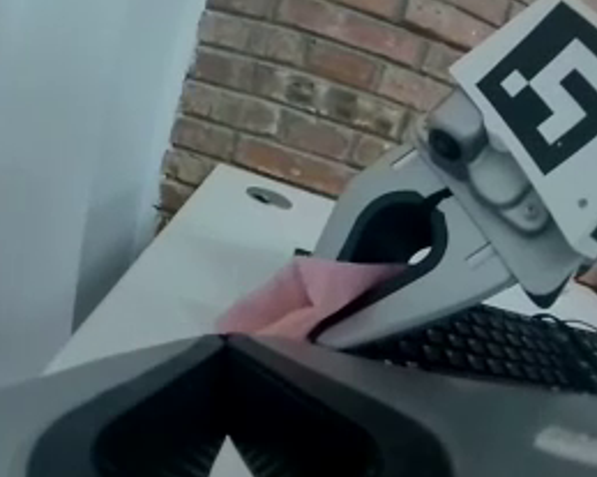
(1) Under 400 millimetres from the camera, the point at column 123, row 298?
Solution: Yes.
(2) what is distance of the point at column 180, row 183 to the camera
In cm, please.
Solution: 56.4 centimetres.
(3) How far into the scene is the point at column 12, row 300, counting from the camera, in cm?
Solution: 39.8 centimetres.
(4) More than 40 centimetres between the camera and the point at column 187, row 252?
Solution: No.
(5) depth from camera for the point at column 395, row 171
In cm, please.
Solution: 18.9 centimetres.
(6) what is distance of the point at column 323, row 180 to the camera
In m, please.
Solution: 0.572 metres.
